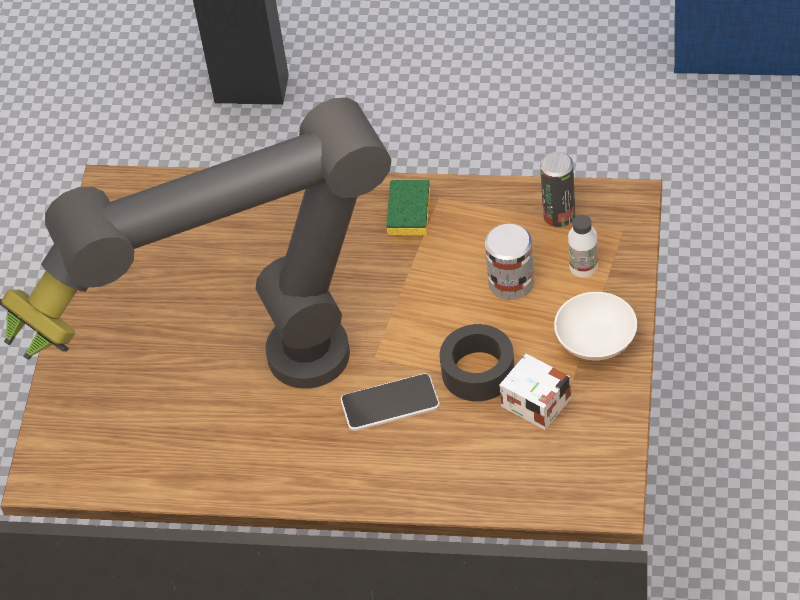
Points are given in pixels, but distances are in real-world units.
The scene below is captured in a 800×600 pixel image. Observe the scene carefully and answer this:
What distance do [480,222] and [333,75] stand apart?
1355 millimetres

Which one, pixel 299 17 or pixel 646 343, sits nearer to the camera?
pixel 646 343

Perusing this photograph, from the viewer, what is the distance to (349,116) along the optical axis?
3.427 m

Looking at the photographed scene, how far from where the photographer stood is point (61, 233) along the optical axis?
134.10 inches

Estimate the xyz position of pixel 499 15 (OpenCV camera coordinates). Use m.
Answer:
(0.220, -0.630, 5.261)

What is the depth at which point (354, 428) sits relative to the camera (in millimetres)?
3669

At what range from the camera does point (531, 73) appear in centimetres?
514.3

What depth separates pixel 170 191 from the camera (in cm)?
341.3

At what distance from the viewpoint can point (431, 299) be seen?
3.822 metres

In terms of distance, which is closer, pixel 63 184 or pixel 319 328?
pixel 319 328

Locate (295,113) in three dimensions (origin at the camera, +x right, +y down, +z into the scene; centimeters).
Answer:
(-22.6, -40.3, 512.9)

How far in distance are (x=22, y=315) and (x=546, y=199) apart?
0.902 metres

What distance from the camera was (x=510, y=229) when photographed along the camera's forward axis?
12.322 ft

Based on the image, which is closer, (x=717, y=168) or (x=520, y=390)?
(x=520, y=390)

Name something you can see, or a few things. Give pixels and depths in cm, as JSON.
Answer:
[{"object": "phone", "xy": [389, 402], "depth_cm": 369.3}, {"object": "can", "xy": [509, 261], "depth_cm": 372.6}]

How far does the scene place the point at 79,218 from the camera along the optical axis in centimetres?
339.8

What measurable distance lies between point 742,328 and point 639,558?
1.385m

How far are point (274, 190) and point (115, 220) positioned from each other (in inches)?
9.12
